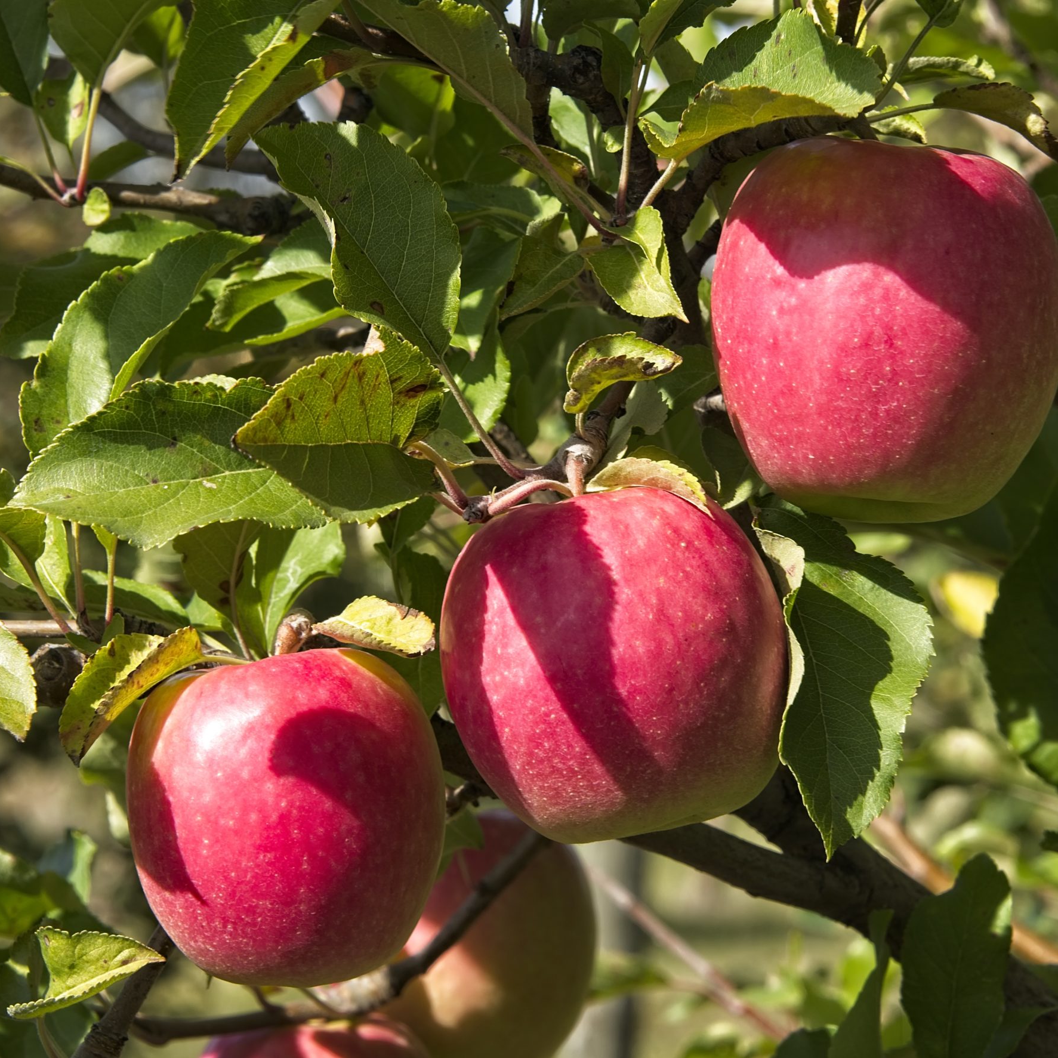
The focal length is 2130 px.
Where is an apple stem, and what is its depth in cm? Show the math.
Position in the image: (508, 498)
Edge pixels: (463, 515), (563, 481)
Span in pixels = √((563 - 463)² + (515 - 481)²) = 106 px
Actual span ≈ 2.2 cm
Depth = focal length · actual span / span in pixels = 2130 · 2.2 / 106 = 44.2 cm
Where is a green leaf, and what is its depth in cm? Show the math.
Position in the image: (847, 674)
Edge pixels: (832, 521), (853, 835)
Span in pixels = √((853 - 832)² + (835 - 521)²) = 315 px
Actual span ≈ 6.6 cm
Depth = focal length · actual span / span in pixels = 2130 · 6.6 / 315 = 44.6 cm
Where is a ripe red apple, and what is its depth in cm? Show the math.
Position in the image: (888, 326)
Edge pixels: (867, 142), (909, 521)
Span in pixels = √((909 - 867)² + (521 - 142)²) = 381 px
Actual span ≈ 7.8 cm
Depth = focal length · actual span / span in pixels = 2130 · 7.8 / 381 = 43.6 cm
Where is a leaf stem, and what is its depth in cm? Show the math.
Position in the image: (628, 138)
Edge pixels: (616, 226), (641, 58)
Span in pixels = √((641 - 616)² + (226 - 58)²) = 170 px
Actual span ≈ 3.6 cm
Depth = focal length · actual span / span in pixels = 2130 · 3.6 / 170 = 45.1 cm
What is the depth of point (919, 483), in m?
0.442
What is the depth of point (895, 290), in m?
0.428
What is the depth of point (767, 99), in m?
0.404
